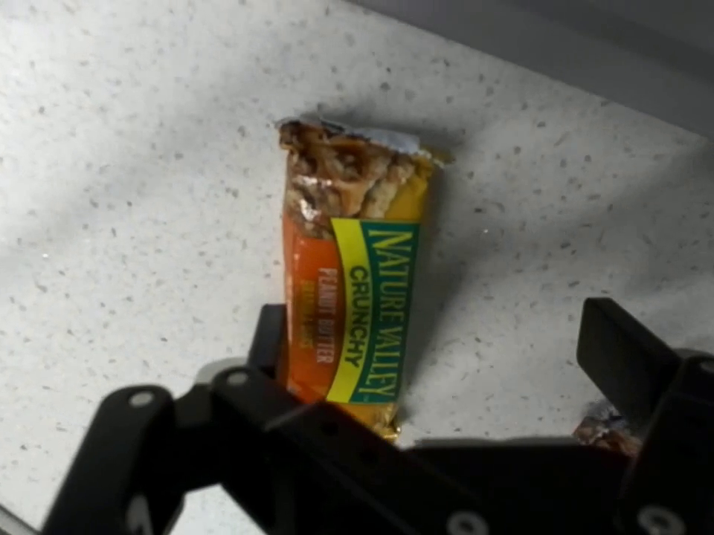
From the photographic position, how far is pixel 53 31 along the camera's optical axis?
15.1cm

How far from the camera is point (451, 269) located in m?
0.188

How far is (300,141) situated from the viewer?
149mm

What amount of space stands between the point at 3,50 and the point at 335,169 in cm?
10.4

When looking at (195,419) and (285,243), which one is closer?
(195,419)

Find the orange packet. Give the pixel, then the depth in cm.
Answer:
(345, 297), 16.4 cm

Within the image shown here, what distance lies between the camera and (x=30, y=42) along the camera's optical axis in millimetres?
152

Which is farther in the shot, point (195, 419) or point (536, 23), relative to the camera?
point (536, 23)

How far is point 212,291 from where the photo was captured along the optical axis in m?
0.191

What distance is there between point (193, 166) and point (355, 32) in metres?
0.064

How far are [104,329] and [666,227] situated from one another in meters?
0.198

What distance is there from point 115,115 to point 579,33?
0.432 feet

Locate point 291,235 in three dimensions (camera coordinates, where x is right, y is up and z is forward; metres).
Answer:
(-0.019, 0.009, 0.158)

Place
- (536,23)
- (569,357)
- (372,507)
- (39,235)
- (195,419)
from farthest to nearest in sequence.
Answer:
(569,357) → (39,235) → (536,23) → (195,419) → (372,507)

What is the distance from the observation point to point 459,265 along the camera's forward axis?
0.613 ft

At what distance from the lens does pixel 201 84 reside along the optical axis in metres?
0.158

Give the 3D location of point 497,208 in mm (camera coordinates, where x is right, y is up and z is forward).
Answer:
(45, 19, 178)

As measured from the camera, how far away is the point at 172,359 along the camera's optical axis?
205mm
